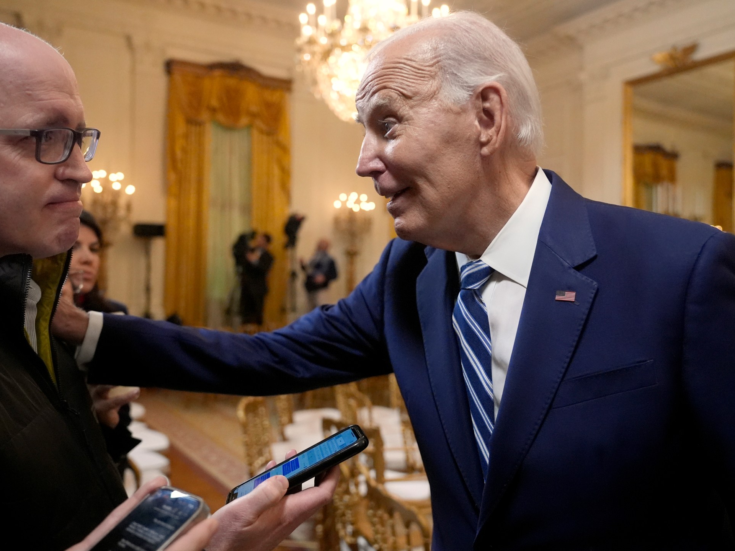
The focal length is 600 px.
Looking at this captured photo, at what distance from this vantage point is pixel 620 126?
29.5ft

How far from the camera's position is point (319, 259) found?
10.3 m

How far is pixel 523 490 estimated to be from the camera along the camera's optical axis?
44.2 inches

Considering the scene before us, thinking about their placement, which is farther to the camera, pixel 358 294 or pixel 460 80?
pixel 358 294

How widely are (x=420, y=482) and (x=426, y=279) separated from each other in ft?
6.87

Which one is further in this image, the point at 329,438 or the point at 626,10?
the point at 626,10

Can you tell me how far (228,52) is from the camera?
32.8ft

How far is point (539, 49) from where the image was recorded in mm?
10120

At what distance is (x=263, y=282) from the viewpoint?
962cm

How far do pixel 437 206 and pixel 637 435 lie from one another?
593 mm

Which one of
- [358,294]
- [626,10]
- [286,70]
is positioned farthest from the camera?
[286,70]

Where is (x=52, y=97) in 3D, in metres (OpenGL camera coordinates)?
(-0.54, 0.30, -1.01)

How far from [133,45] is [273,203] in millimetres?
3263

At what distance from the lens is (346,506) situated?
98.7 inches

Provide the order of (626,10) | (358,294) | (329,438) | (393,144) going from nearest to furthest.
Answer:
(329,438)
(393,144)
(358,294)
(626,10)

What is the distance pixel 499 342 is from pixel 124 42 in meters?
9.62

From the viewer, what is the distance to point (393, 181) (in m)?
1.35

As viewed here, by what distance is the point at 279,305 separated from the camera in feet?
33.9

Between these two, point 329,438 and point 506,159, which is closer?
point 329,438

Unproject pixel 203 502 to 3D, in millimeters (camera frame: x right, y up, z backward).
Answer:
(-204, -282, -740)

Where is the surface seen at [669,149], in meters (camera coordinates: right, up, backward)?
(4.22, 1.77, -8.46)

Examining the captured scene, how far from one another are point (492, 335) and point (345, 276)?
982cm

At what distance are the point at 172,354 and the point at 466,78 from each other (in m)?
0.96
